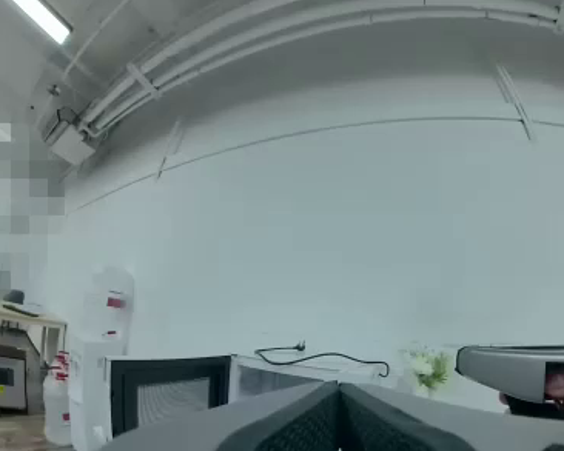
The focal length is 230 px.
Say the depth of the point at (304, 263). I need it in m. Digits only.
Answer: 1.049
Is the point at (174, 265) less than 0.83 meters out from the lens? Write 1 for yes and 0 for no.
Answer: 0
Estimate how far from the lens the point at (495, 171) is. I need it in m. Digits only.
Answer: 0.782
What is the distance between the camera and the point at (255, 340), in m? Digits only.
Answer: 1.011
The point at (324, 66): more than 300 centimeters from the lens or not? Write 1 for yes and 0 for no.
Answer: 0
